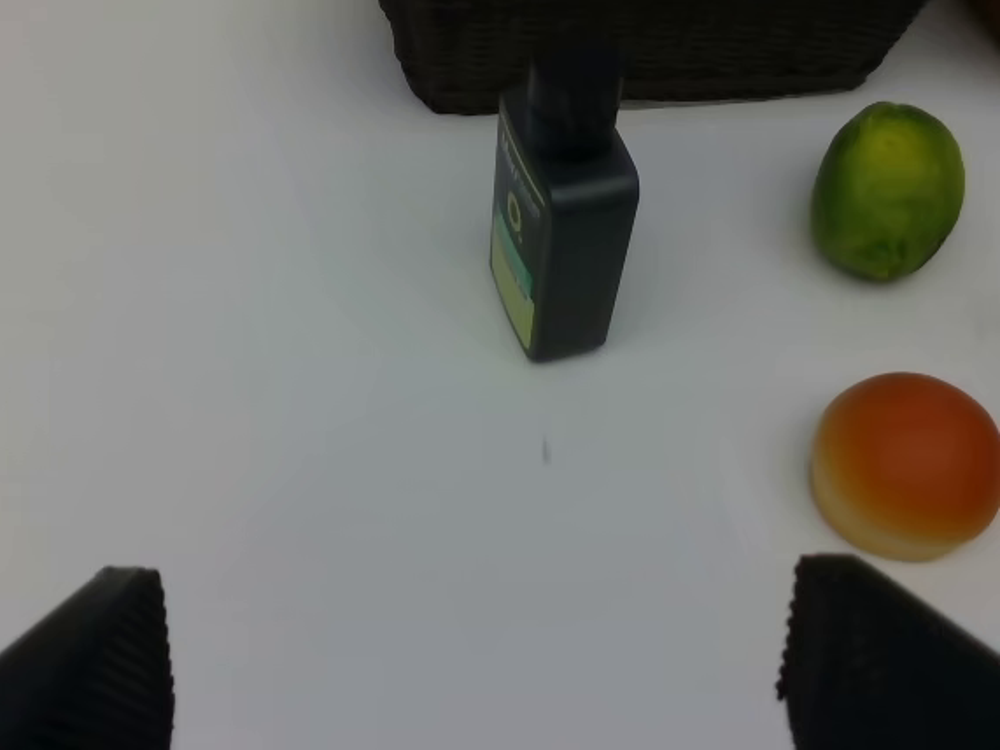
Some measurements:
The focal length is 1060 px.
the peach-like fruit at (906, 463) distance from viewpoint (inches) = 13.9
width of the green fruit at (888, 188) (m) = 0.057
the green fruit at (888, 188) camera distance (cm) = 42.6
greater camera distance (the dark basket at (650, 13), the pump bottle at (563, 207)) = dark basket
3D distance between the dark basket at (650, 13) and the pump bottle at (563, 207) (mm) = 163
